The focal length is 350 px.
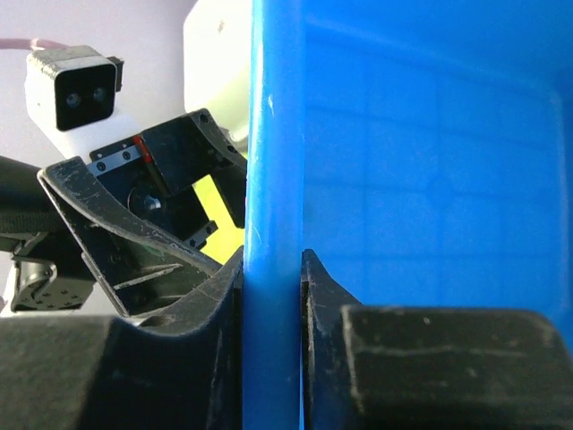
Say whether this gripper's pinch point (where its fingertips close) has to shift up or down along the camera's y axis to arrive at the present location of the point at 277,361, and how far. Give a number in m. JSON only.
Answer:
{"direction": "down", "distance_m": 0.026}

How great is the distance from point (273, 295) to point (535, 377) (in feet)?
0.219

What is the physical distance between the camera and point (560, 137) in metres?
0.270

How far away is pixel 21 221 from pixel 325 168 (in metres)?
0.214

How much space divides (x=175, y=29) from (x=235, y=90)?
34.2 cm

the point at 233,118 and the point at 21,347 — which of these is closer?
the point at 21,347

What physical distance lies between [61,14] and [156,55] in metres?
0.196

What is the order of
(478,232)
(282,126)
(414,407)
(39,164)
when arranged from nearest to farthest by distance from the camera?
1. (414,407)
2. (282,126)
3. (478,232)
4. (39,164)

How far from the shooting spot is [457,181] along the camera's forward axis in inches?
9.26

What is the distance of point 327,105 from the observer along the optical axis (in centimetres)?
20.9

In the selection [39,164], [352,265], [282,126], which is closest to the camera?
[282,126]

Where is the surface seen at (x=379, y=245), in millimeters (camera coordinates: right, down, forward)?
(51, 19, 208)

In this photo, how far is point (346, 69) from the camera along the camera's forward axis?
0.215 metres

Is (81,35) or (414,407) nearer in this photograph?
(414,407)

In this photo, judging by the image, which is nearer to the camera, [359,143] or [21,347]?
[21,347]

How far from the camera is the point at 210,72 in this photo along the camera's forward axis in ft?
2.300

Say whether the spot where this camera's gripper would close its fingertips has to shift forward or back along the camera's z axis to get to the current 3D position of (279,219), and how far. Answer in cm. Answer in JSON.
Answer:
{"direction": "back", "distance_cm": 4.0}

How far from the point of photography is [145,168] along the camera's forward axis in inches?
9.70

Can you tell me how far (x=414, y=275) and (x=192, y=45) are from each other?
2.511 ft

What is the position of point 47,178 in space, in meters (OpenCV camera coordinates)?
(-0.128, -0.018, 0.181)

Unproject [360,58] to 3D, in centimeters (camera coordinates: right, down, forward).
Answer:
(4.2, -9.5, 21.8)

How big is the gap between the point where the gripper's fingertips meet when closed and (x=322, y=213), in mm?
57

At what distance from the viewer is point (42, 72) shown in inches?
7.55

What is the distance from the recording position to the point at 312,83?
8.17 inches

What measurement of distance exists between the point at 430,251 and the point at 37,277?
0.997 ft

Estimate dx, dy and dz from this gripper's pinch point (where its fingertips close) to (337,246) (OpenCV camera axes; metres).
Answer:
(0.028, 0.002, 0.049)

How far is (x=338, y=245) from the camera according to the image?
199 mm
